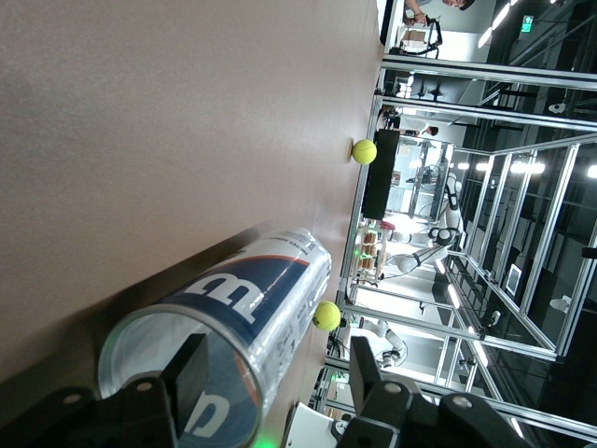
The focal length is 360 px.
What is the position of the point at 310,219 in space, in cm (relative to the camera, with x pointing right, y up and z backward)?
(1.4, 1.3, -58.8)

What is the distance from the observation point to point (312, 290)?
0.23 m

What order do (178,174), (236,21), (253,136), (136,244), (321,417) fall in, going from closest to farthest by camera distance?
(136,244)
(178,174)
(236,21)
(253,136)
(321,417)

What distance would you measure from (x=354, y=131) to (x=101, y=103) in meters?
0.87

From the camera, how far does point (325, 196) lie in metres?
0.69

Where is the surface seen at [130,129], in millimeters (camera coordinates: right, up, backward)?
(-70, 40, -147)

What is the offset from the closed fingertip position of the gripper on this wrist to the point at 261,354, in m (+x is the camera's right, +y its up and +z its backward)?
(-0.007, 0.008, 0.010)

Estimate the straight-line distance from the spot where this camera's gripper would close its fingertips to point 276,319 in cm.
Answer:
2.1

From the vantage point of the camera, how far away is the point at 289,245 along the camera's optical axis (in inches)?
9.70

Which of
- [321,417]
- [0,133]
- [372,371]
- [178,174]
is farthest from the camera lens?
[321,417]

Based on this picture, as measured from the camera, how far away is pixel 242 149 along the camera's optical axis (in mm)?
264

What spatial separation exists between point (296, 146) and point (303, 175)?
73 mm

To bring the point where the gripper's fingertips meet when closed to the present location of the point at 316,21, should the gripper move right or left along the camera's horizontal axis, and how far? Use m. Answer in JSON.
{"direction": "right", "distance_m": 0.027}

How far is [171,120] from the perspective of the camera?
173 millimetres

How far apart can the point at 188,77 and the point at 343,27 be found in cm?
45.0

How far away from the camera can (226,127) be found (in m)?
0.23

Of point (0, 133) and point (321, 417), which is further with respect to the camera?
point (321, 417)

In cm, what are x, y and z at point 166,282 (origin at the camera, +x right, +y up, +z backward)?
(-7.4, -3.0, -19.7)

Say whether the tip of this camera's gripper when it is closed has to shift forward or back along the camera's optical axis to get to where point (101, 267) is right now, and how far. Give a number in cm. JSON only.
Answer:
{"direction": "back", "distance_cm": 1.9}

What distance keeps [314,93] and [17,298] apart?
0.40 meters

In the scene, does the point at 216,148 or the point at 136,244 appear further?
the point at 216,148

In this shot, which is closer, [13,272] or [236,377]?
[13,272]

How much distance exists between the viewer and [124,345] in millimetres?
157

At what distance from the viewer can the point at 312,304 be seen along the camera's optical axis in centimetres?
23.6

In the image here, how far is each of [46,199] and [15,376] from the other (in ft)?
0.19

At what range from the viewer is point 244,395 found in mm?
163

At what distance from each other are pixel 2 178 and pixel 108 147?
4.2cm
